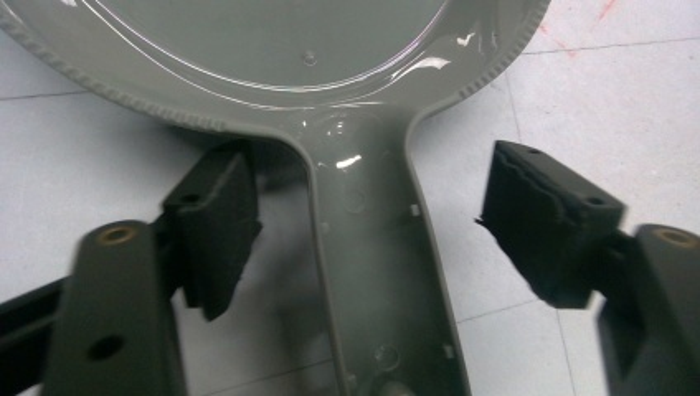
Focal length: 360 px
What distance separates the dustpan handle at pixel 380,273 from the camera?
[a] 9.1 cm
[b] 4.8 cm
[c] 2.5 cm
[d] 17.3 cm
[a] 9.1 cm
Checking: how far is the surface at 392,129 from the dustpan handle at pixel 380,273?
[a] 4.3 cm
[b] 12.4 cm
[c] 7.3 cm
[a] 4.3 cm
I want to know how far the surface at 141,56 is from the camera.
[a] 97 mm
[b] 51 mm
[a] 97 mm
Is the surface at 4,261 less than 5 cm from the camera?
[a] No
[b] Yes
[a] No
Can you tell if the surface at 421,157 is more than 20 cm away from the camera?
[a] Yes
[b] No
[b] No
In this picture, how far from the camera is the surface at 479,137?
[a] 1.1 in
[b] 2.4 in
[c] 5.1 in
[c] 5.1 in
